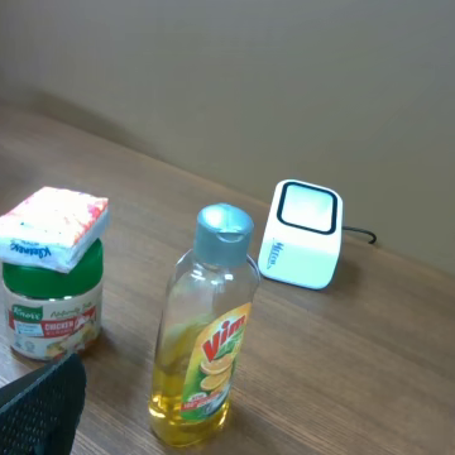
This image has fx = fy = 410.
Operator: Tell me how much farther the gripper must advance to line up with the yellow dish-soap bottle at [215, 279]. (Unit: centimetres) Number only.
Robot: 12.1
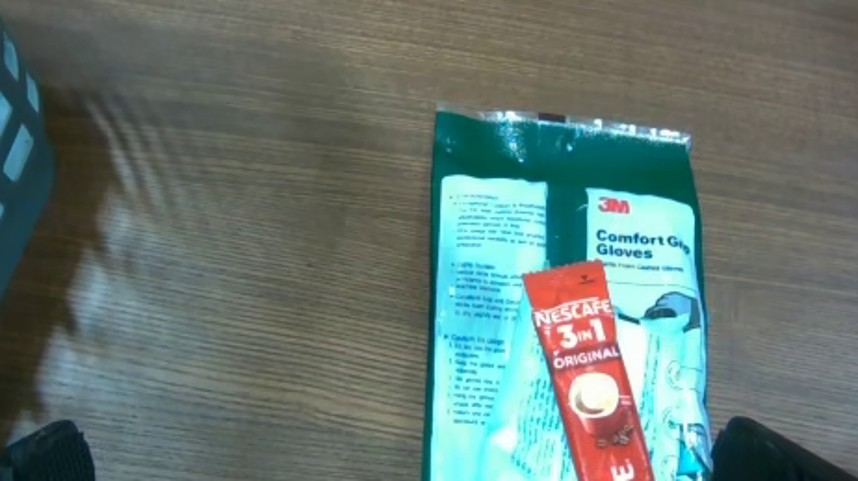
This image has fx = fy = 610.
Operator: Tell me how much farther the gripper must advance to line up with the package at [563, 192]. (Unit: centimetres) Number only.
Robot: 20.3
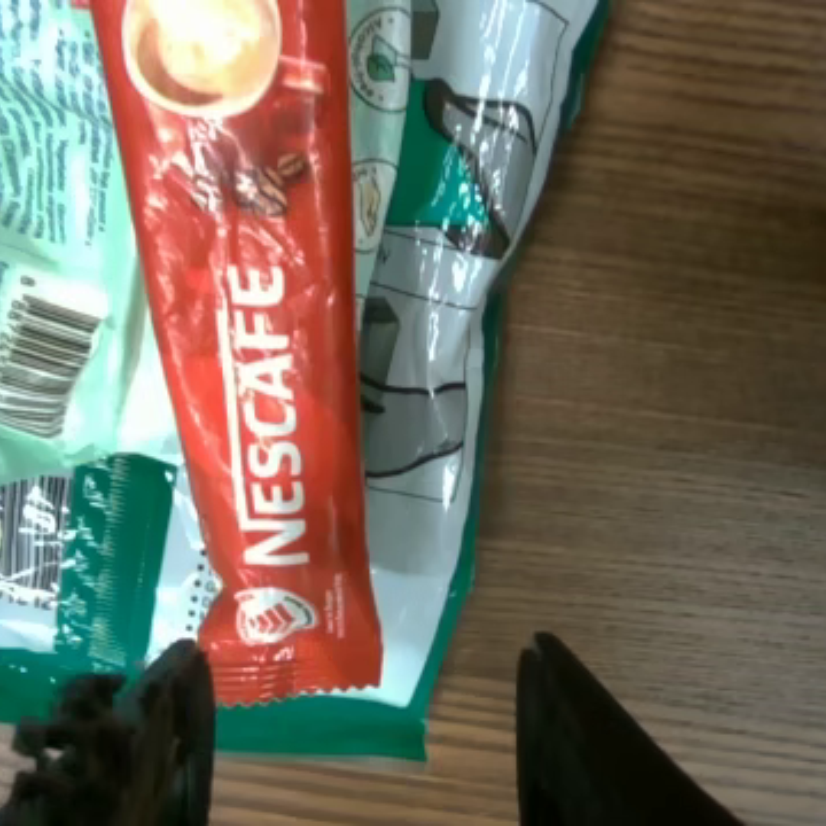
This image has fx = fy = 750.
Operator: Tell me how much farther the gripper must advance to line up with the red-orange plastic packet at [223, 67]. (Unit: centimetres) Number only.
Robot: 3.0
